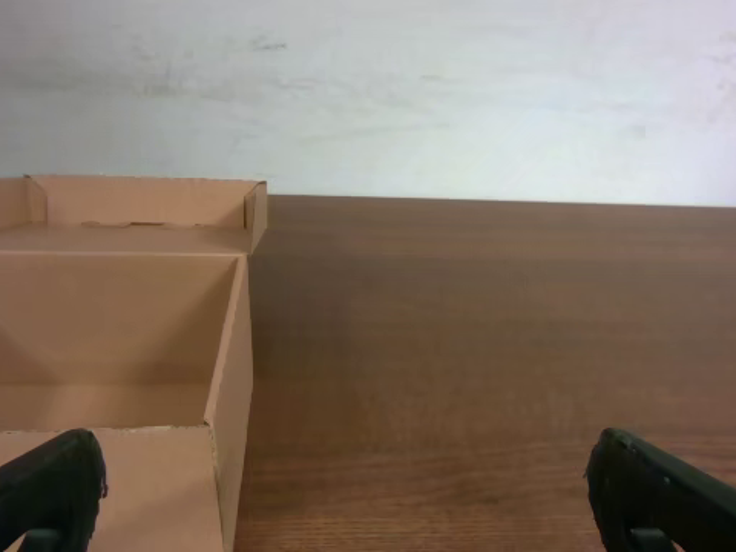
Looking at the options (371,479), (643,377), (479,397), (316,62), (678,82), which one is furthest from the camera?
(678,82)

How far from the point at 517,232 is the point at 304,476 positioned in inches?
15.36

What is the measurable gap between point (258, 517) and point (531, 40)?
1.783 feet

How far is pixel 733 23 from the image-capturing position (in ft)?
1.85

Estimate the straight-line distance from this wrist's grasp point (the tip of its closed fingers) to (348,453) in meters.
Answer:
0.21

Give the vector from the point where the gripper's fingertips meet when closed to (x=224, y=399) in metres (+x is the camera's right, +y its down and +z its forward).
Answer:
(-0.055, 0.017, 0.108)

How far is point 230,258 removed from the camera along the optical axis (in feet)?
0.97

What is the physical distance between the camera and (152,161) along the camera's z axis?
59.0 centimetres

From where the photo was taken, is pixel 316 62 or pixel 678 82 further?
pixel 678 82

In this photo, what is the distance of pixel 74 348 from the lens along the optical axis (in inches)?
12.27

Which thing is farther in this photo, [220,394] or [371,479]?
[371,479]

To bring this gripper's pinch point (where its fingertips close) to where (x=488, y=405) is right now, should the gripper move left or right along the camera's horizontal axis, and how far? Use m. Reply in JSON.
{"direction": "right", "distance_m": 0.085}

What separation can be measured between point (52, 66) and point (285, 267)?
0.35m

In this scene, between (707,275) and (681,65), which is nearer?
(707,275)

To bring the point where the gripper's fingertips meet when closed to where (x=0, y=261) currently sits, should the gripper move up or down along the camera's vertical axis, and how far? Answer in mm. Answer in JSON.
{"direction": "up", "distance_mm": 42}

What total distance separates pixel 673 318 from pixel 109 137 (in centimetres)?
62.0

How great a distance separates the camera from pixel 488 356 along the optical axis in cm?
38.2

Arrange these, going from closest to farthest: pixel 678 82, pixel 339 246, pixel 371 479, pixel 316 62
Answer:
pixel 371 479 → pixel 339 246 → pixel 316 62 → pixel 678 82

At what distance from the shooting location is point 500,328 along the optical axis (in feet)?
1.36

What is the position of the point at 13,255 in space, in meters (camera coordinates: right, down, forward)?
(-0.206, -0.012, 0.280)

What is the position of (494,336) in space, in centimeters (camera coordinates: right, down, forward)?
(10.1, 4.9, 40.3)

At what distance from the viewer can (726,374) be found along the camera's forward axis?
38.5cm

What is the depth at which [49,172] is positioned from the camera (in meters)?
0.59

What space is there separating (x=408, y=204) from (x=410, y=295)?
196mm

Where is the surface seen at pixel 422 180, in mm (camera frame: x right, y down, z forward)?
(68, -120, 628)

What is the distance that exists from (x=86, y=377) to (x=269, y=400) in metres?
0.12

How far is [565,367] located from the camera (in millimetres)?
379
